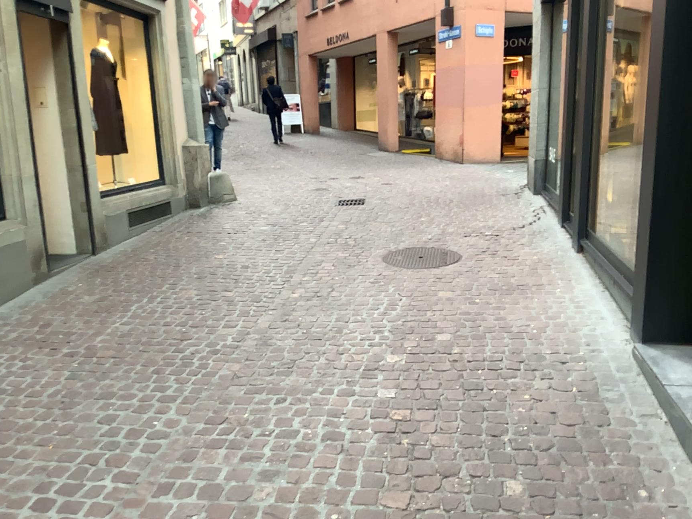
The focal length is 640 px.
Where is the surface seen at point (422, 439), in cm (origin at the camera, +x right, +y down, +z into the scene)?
(34, 79, 280)

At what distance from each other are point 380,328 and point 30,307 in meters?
2.78

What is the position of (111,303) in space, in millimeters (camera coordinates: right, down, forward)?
(-1785, 340, 4842)

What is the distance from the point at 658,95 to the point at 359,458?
7.44ft

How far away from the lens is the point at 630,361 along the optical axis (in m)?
3.39

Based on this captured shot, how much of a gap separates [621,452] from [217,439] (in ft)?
5.72

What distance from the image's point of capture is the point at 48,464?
2.74 metres

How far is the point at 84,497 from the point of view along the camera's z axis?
2514mm

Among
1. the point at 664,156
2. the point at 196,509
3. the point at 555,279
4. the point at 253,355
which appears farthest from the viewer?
the point at 555,279

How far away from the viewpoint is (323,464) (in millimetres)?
2672

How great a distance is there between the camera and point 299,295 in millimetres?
4867

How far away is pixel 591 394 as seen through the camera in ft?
10.1

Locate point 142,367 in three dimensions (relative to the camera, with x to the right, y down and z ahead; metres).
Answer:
(-1.19, 0.63, 3.70)

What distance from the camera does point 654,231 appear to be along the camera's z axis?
3.29 meters

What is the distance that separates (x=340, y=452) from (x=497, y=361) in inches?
46.2

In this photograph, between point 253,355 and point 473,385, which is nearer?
point 473,385

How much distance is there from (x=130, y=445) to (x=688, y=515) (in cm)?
227

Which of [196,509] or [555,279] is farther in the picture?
[555,279]

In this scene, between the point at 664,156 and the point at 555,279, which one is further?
the point at 555,279

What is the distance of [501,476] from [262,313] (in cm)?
238

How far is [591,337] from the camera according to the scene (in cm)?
372

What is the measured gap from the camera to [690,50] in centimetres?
312

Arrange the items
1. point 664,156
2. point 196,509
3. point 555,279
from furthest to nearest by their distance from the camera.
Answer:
point 555,279 > point 664,156 > point 196,509
